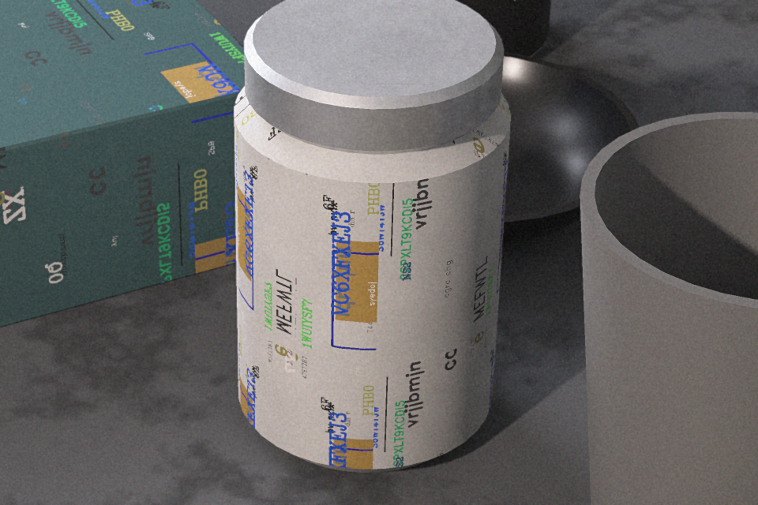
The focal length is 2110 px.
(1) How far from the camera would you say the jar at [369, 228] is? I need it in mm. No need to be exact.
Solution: 491 mm
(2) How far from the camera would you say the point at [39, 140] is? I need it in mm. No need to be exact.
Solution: 564 mm
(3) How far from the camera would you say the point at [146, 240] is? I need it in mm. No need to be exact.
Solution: 598 mm
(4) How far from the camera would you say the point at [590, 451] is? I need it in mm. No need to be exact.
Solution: 475 mm
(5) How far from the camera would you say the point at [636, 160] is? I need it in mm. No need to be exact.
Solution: 465 mm
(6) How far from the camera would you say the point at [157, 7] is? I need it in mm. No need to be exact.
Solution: 631 mm
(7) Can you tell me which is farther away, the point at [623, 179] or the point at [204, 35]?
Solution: the point at [204, 35]
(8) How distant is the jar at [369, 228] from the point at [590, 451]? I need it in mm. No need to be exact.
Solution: 73 mm
